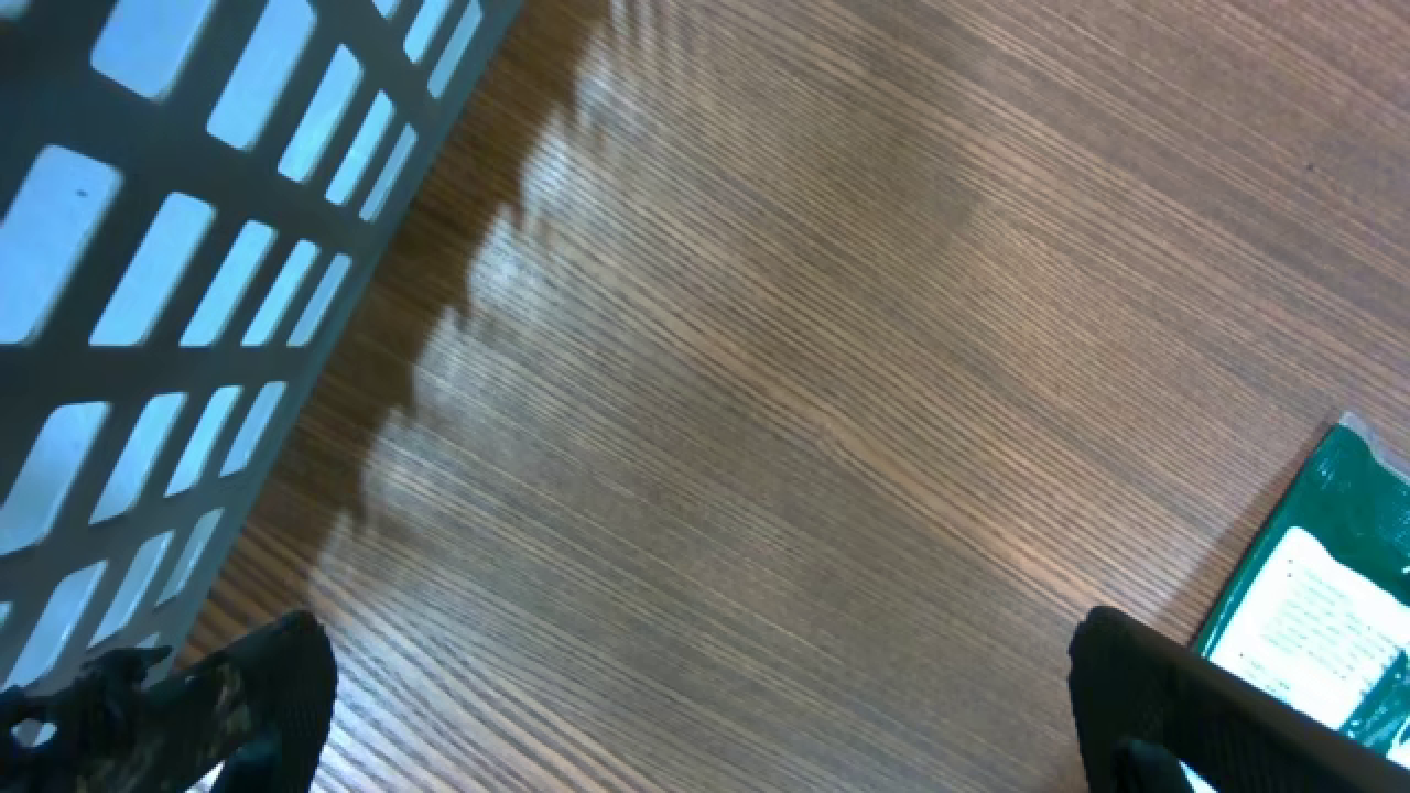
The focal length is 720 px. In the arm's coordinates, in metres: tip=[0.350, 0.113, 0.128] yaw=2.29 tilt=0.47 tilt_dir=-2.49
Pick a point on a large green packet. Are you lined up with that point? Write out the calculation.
Large green packet: pixel (1305, 631)
Going straight down, the gripper lands at: (689, 507)
Offset right in the image ≈ 0.212 m
Offset up in the image ≈ -0.042 m
Image right, in the arm's axes = (cos(yaw), sin(yaw)) = (cos(2.29), sin(2.29)) = (-0.659, 0.752)
Image up, in the arm's axes = (-sin(yaw), cos(yaw)) = (-0.752, -0.659)
Move = offset right × image right + offset up × image up = 0.212 × (-0.659, 0.752) + (-0.042) × (-0.752, -0.659) = (-0.108, 0.187) m
Goal = tip + move = (0.350, 0.113) + (-0.108, 0.187) = (0.242, 0.300) m
Length of the move = √((-0.108)² + 0.187²) = 0.216 m
Lined up (within 0.02 m)? 0.216 ≥ 0.02, so no
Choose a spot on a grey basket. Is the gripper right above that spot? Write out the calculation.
Grey basket: pixel (228, 124)
Going straight down, the gripper lands at: (689, 507)
Offset right in the image ≈ -0.088 m
Offset up in the image ≈ 0.085 m
Image right, in the arm's axes = (cos(yaw), sin(yaw)) = (cos(2.29), sin(2.29)) = (-0.659, 0.752)
Image up, in the arm's axes = (-sin(yaw), cos(yaw)) = (-0.752, -0.659)
Move = offset right × image right + offset up × image up = -0.088 × (-0.659, 0.752) + 0.085 × (-0.752, -0.659) = (-0.006, -0.122) m
Goal = tip + move = (0.350, 0.113) + (-0.006, -0.122) = (0.344, -0.009) m
Length of the move = √((-0.006)² + (-0.122)²) = 0.122 m
Lined up (within 0.02 m)? 0.122 ≥ 0.02, so no
